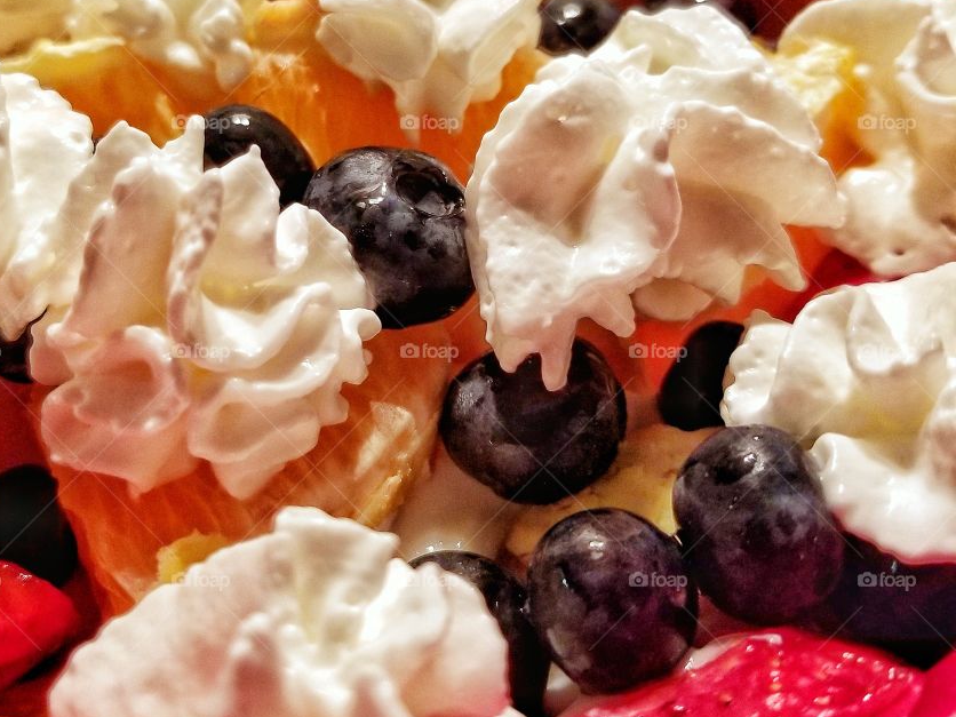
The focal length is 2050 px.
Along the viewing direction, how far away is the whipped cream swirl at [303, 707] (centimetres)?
15.0 cm.
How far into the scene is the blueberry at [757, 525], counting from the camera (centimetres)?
16.6 cm.
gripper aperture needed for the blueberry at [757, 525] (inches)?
0.7 in.
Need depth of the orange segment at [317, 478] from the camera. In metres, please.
0.174 m.
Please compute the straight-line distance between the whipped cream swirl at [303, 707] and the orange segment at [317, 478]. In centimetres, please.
2.8 cm.
